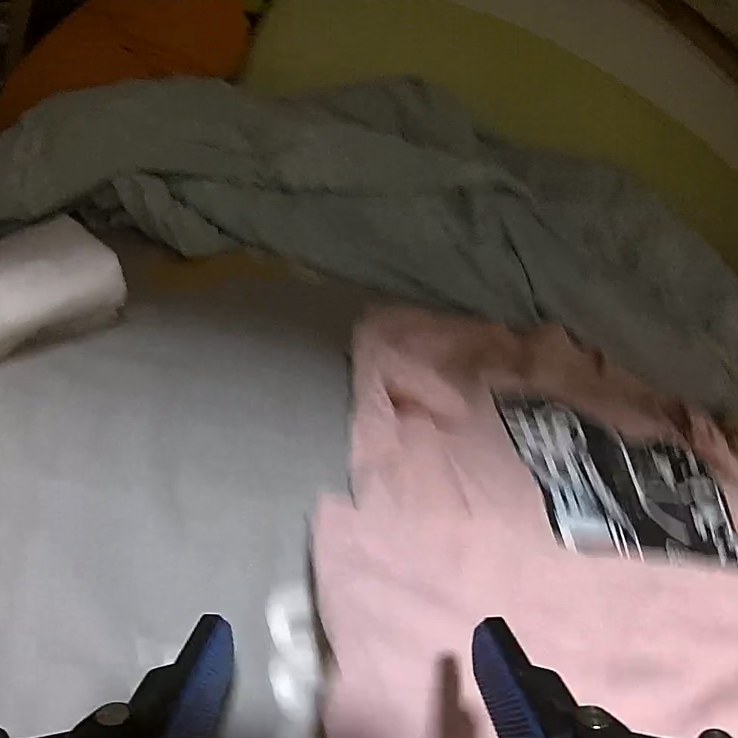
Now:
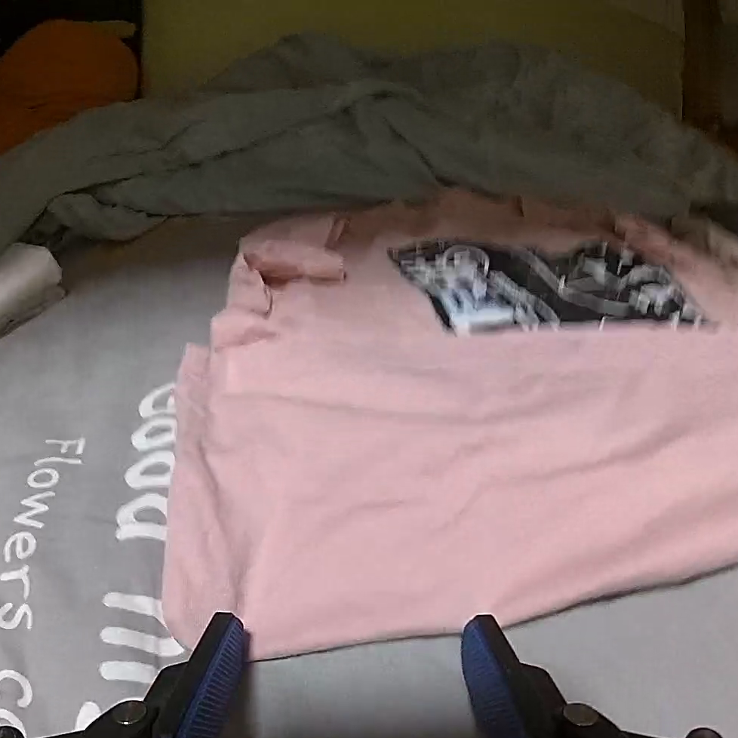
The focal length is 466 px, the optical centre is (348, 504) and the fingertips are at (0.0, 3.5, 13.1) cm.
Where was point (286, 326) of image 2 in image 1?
[416, 483]
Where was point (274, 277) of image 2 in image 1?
[399, 403]
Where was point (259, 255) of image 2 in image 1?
[393, 377]
